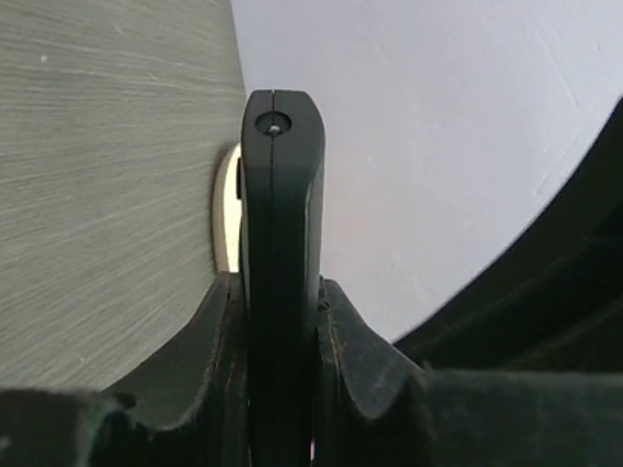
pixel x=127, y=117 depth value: 38.4 cm
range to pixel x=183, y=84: 48.7 cm
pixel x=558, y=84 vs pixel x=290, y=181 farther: pixel x=558, y=84
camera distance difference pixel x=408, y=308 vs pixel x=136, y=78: 32.2 cm
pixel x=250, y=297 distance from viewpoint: 9.4 cm
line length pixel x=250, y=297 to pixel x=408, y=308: 64.9 cm
